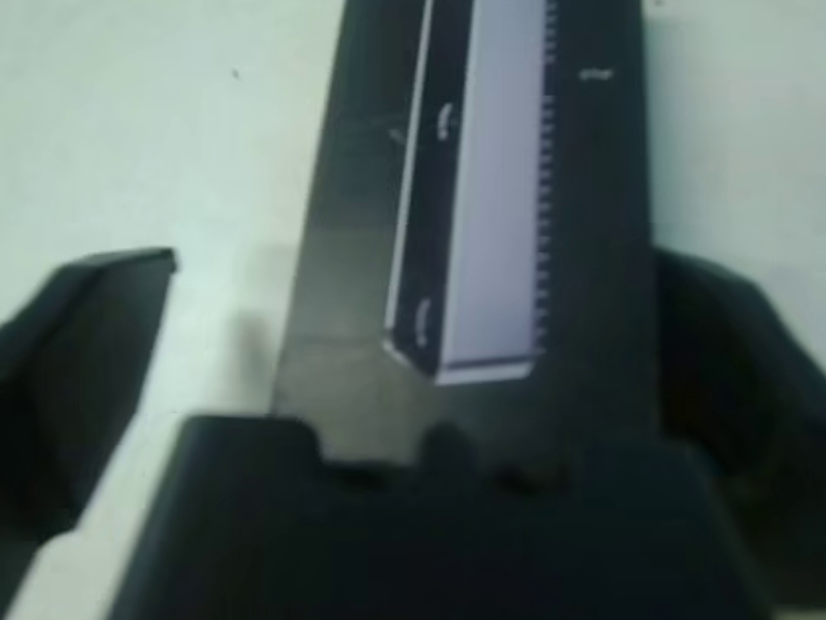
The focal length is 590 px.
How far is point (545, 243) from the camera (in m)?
0.102
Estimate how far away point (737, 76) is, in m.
0.158
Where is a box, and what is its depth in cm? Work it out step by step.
Position in the image: (437, 217)
Edges: (314, 184), (645, 172)
Apparent size = sqrt((645 - 314)^2 + (184 - 172)^2) = 331 px
Physical size ≈ 6.1 cm
Distance from the camera = focal length * physical size / apparent size = 590 * 6.1 / 331 = 10.9 cm
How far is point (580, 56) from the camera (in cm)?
11.4
